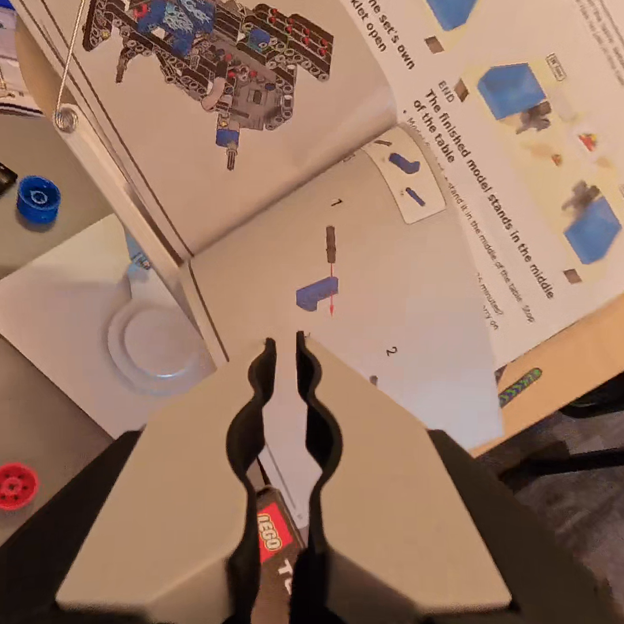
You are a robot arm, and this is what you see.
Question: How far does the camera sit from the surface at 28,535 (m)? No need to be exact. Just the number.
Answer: 0.06

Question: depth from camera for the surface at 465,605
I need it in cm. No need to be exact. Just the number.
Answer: 6

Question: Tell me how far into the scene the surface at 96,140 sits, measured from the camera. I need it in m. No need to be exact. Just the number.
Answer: 0.24

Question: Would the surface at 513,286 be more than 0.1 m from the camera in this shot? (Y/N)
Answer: Y

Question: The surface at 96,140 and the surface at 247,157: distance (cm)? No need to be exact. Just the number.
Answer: 8

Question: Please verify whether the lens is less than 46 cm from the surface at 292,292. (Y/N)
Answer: Y

